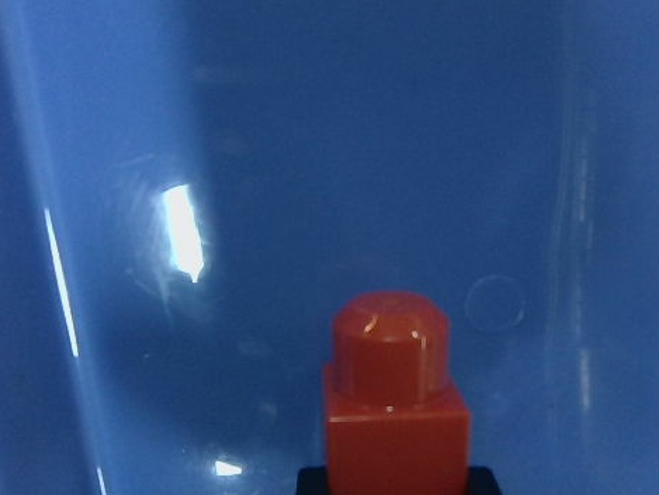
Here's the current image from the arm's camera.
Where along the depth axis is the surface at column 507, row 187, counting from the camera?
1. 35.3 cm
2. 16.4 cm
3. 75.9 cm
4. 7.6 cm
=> 2.
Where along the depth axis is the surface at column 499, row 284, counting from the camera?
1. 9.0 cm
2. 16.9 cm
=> 2.
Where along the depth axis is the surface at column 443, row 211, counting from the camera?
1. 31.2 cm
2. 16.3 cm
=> 2.
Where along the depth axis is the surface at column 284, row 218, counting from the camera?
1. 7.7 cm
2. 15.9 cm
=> 2.
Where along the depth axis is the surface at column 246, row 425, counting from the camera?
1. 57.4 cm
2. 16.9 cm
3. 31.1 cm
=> 2.
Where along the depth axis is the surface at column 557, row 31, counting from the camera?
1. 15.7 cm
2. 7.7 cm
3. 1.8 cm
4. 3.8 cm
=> 1.
